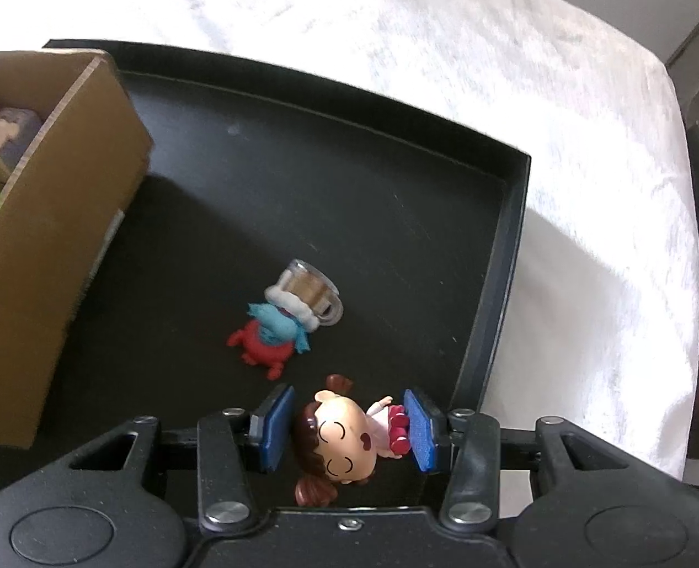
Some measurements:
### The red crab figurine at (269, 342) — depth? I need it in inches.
7.9 inches.

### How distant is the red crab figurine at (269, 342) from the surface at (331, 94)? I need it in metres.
0.161 metres.

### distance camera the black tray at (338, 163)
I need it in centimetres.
25.4 centimetres.

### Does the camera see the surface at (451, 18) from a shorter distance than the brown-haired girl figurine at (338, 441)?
No.

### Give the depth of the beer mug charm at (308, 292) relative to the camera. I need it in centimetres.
20.8 centimetres.

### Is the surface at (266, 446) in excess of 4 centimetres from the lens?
Yes.

